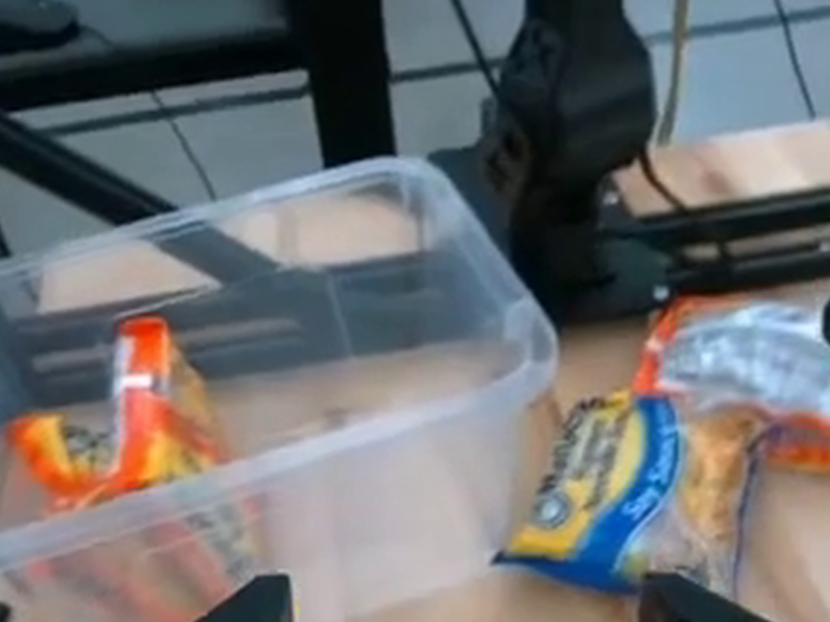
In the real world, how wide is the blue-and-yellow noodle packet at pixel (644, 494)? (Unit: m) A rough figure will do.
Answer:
0.09 meters
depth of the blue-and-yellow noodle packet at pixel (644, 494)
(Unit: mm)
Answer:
449 millimeters
